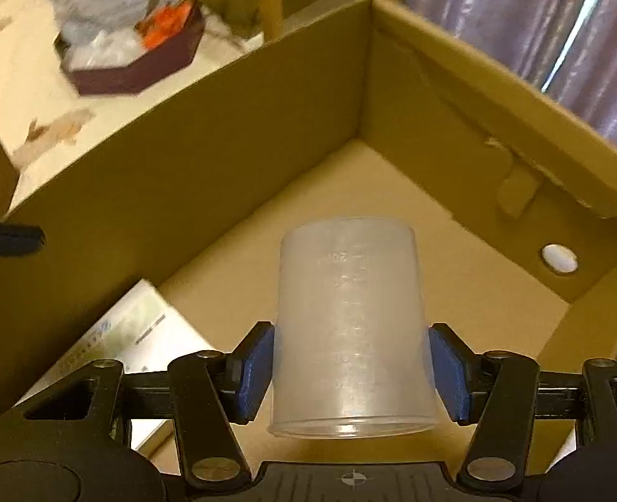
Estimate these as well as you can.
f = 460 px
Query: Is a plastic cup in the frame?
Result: yes
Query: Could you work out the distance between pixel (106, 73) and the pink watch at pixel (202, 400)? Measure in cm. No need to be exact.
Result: not in the image
